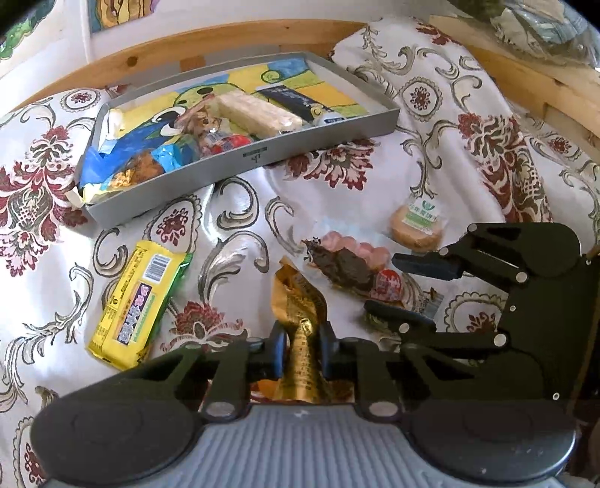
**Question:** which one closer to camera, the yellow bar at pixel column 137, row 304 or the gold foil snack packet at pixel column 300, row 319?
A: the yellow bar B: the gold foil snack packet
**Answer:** B

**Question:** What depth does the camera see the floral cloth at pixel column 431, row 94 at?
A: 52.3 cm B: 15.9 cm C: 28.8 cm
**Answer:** C

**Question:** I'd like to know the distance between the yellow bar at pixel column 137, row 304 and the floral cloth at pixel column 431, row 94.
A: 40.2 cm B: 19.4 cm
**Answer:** A

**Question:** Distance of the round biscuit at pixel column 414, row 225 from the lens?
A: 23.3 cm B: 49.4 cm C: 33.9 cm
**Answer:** A

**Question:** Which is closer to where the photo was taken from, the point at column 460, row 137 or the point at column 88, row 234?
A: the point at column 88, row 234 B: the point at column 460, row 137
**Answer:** A

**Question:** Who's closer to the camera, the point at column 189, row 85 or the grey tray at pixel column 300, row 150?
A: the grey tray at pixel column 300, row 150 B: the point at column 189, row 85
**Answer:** A

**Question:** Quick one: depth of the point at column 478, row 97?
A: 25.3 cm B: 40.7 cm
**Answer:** A

